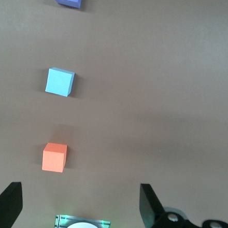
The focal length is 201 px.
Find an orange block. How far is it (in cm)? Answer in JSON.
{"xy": [54, 156], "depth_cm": 57.5}
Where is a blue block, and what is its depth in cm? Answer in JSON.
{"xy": [59, 82], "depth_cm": 51.2}
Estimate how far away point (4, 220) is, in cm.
12.1
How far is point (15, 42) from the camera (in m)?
0.54
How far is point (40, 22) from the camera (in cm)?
52.8
